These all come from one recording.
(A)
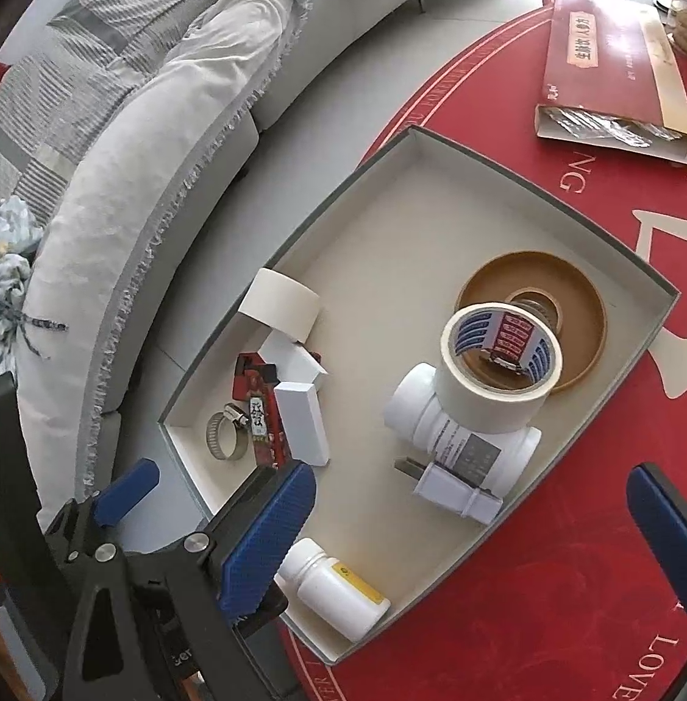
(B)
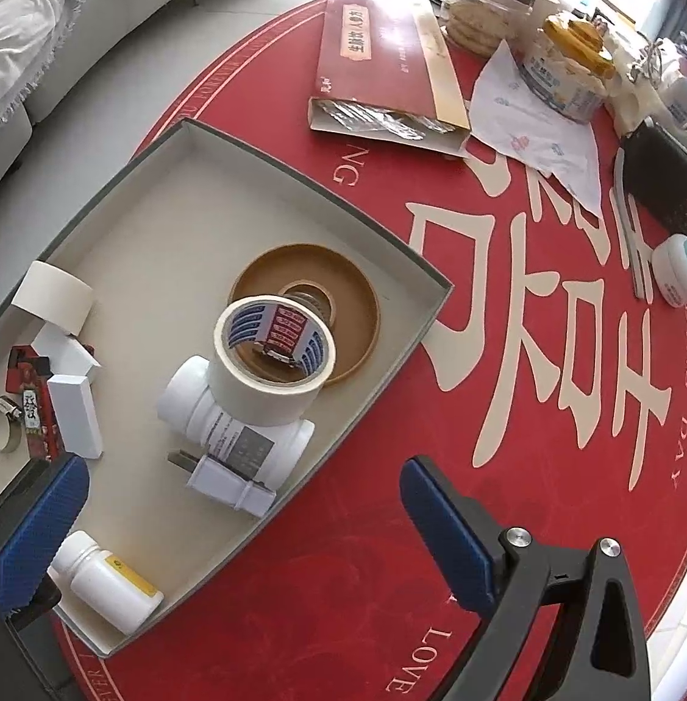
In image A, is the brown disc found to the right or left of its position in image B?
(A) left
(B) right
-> B
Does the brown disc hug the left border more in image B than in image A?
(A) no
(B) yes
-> B
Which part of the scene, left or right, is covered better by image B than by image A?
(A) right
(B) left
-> A
